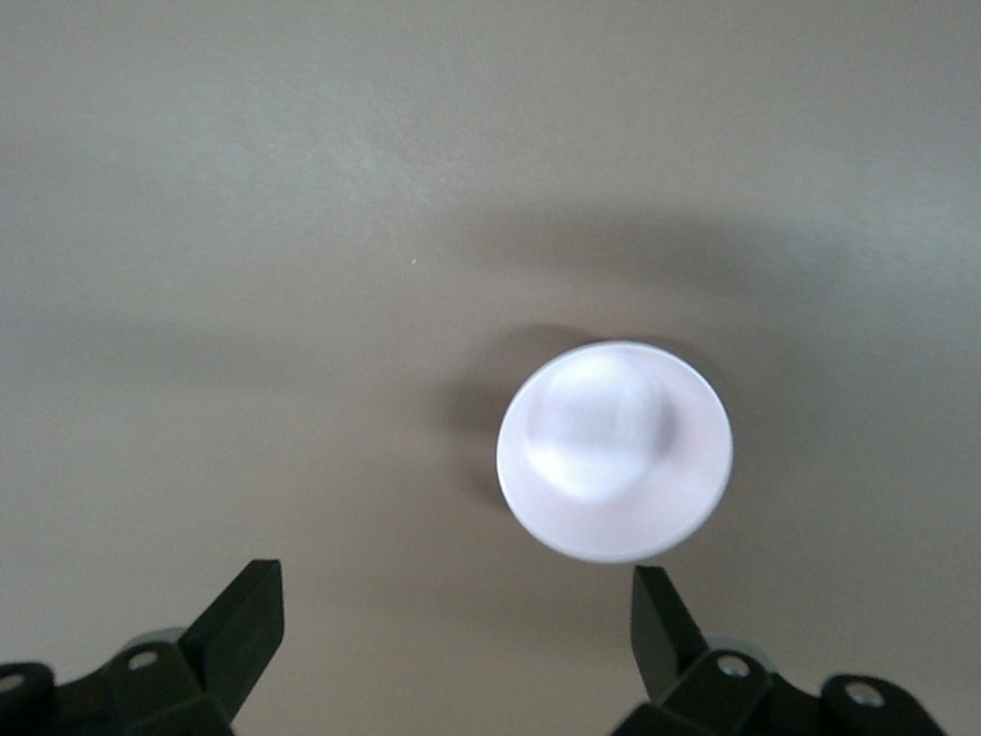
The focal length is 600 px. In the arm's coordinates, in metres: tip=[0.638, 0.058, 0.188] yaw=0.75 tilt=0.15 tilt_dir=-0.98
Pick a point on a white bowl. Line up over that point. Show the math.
White bowl: at (615, 440)
Going straight down, the gripper lands at: (484, 406)
Error right in the picture ≈ 0.075 m
Error up in the picture ≈ -0.019 m
Picture right, in the arm's axes = (cos(yaw), sin(yaw)) = (cos(0.75), sin(0.75)) = (0.732, 0.682)
Picture up, in the arm's axes = (-sin(yaw), cos(yaw)) = (-0.682, 0.732)
Move = error right × picture right + error up × picture up = 0.075 × (0.732, 0.682) + (-0.019) × (-0.682, 0.732) = (0.068, 0.037) m
Goal = tip + move = (0.638, 0.058) + (0.068, 0.037) = (0.706, 0.095) m
Distance to move = √(0.068² + 0.037²) = 0.077 m
Already lined up (within 0.02 m)? 0.077 ≥ 0.02, so no
